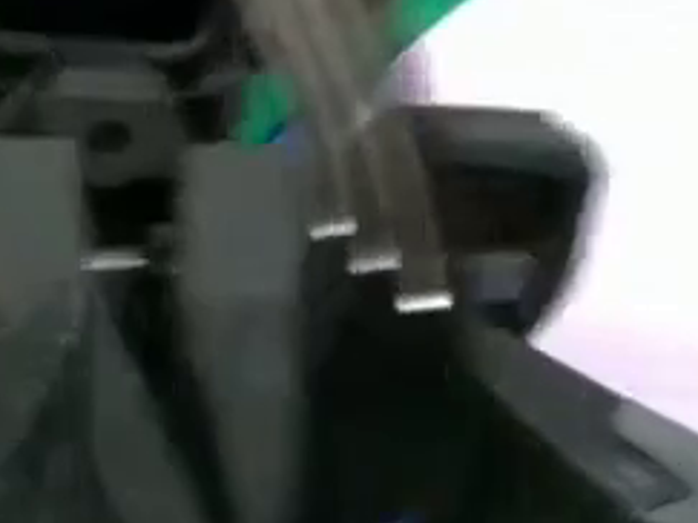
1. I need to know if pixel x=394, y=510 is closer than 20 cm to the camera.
yes
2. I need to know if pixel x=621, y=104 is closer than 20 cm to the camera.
no
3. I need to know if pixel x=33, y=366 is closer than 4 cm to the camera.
no
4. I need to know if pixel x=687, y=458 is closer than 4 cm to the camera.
no
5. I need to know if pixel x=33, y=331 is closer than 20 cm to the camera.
yes
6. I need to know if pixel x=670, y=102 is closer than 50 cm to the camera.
yes
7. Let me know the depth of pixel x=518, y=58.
37.8 cm
